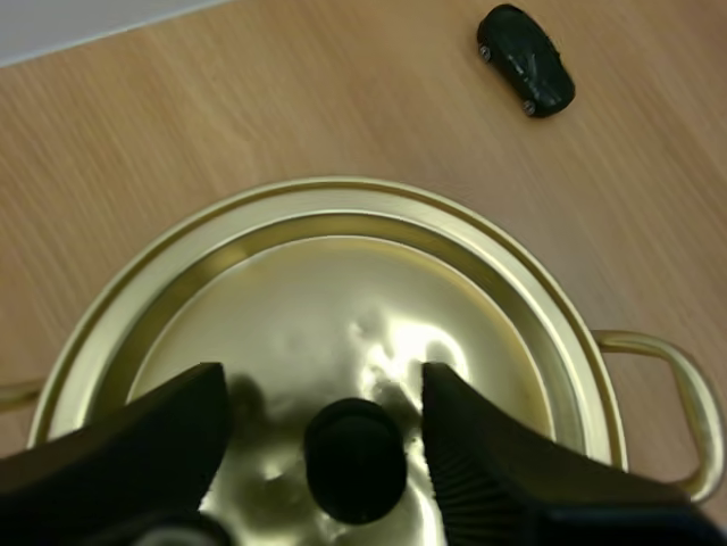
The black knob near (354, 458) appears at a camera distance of 4.4 inches.
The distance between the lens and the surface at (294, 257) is 5.7 inches.
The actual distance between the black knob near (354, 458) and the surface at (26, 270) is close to 7.0 inches.
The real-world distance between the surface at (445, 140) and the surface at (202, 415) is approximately 7.5 inches.
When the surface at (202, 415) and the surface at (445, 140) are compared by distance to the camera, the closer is the surface at (202, 415).
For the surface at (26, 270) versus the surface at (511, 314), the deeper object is the surface at (26, 270).
